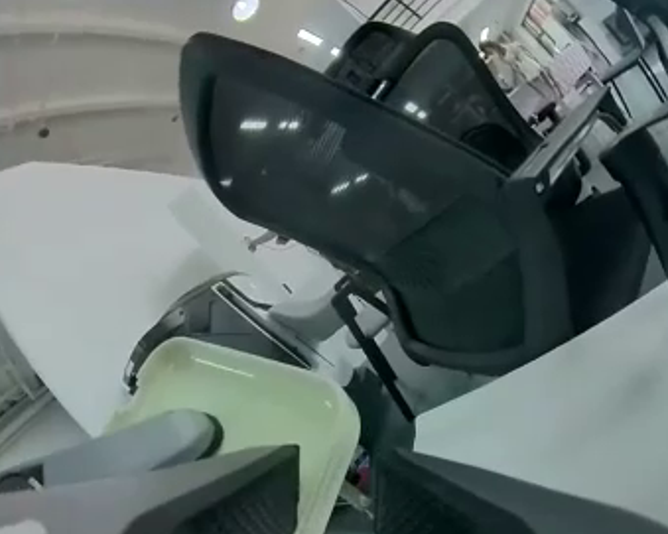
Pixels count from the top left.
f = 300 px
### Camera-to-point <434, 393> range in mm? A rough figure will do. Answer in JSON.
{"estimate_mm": 1150}

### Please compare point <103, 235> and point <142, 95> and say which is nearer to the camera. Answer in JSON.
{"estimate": "point <103, 235>"}

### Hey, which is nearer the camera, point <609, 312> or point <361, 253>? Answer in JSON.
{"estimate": "point <609, 312>"}

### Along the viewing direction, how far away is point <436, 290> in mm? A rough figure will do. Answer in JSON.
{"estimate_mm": 480}

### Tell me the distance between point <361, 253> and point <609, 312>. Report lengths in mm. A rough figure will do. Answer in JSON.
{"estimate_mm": 429}

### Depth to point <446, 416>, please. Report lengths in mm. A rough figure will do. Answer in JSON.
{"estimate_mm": 323}

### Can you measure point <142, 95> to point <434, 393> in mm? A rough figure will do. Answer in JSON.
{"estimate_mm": 6711}

